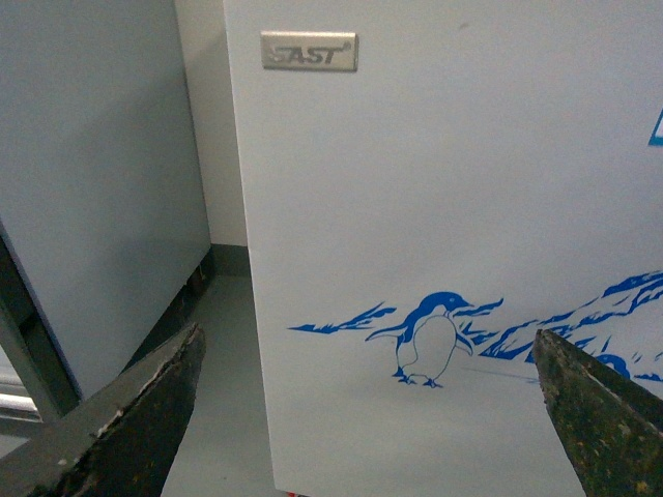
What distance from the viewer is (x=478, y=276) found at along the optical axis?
1.202ft

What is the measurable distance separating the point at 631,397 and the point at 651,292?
34.6 cm

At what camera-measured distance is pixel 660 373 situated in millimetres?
386

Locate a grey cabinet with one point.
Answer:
(93,186)

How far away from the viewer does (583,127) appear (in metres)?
0.292

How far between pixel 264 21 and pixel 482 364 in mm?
363

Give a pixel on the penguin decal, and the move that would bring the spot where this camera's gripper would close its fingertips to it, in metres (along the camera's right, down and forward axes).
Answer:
[430, 352], offset (0.092, 0.079, 0.319)

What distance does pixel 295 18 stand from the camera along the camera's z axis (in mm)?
286

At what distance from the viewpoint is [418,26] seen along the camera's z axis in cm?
27.6

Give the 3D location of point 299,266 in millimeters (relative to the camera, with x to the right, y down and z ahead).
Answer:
(-30, 12, 400)

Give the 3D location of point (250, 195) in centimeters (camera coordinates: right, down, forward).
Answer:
(-7.3, -5.3, 37.1)

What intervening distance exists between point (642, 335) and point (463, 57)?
0.967ft

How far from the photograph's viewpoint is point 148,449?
0.076m

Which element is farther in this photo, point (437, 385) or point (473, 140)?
point (437, 385)

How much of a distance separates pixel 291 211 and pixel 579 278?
25.5 cm

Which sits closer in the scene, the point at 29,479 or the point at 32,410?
the point at 29,479

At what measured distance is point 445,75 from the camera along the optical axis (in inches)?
11.37

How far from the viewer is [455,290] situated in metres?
0.378

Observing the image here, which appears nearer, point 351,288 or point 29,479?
point 29,479
